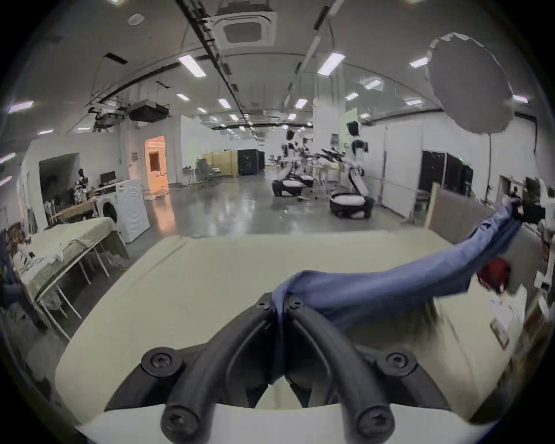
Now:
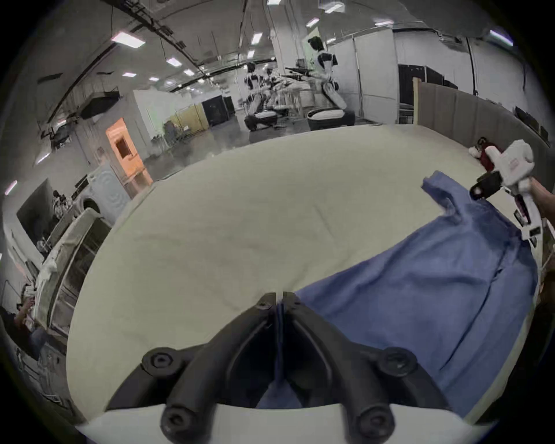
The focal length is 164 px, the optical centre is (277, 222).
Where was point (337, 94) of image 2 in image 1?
[361, 182]
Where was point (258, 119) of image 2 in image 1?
[285, 187]
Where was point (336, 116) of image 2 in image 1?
[357, 203]
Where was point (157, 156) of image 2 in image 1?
[182, 185]
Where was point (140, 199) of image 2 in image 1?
[167, 249]
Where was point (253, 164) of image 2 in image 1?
[279, 266]
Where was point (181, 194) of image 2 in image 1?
[211, 272]
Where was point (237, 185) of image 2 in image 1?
[264, 288]
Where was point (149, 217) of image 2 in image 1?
[178, 282]
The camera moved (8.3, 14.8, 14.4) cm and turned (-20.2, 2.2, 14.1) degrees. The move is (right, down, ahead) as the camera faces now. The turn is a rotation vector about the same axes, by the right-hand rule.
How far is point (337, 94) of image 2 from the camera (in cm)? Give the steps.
In image 1: (361, 182)
Lens distortion: too large to triangulate
Depth by eye ≈ 181.6 cm
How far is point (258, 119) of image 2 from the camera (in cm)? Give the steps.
In image 1: (285, 187)
Lens distortion: too large to triangulate
Depth by eye ≈ 294.8 cm
